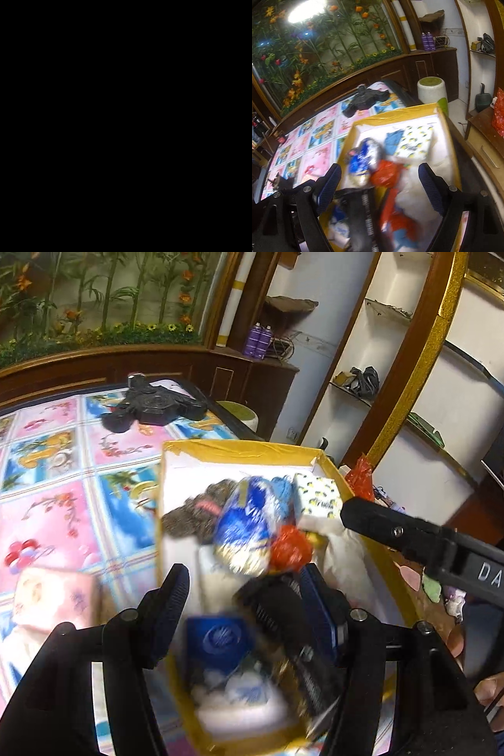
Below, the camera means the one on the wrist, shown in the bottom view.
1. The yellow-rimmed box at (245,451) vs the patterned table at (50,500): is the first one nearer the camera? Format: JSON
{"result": false}
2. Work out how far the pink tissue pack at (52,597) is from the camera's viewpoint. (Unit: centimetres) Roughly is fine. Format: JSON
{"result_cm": 12}
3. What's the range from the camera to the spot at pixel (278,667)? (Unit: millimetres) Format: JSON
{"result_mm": 135}
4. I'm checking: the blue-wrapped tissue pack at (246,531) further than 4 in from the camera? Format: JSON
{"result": true}
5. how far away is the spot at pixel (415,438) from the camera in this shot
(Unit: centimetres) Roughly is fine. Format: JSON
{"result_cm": 89}
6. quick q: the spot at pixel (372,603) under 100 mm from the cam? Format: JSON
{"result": false}
